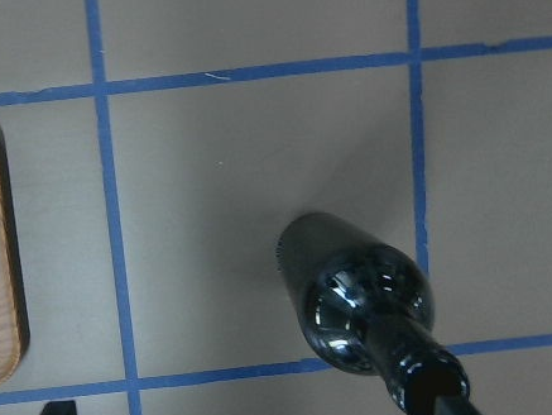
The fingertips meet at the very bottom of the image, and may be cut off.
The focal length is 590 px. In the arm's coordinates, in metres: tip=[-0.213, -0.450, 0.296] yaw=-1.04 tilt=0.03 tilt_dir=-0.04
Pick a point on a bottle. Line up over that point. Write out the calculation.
Bottle: pixel (361, 299)
Going straight down, the gripper lands at: (218, 242)
Offset right in the image ~ 0.068 m
Offset up in the image ~ -0.005 m
Image right, in the arm's axes = (cos(yaw), sin(yaw)) = (cos(-1.04), sin(-1.04)) = (0.506, -0.862)
Image up, in the arm's axes = (-sin(yaw), cos(yaw)) = (0.862, 0.506)
Move = offset right * image right + offset up * image up = 0.068 * (0.506, -0.862) + (-0.005) * (0.862, 0.506) = (0.030, -0.061) m
New position = tip + move = (-0.213, -0.450) + (0.030, -0.061) = (-0.183, -0.511) m
Distance to move = sqrt(0.030**2 + (-0.061)**2) = 0.068 m
Already lined up (within 0.02 m)? 0.068 >= 0.02, so no
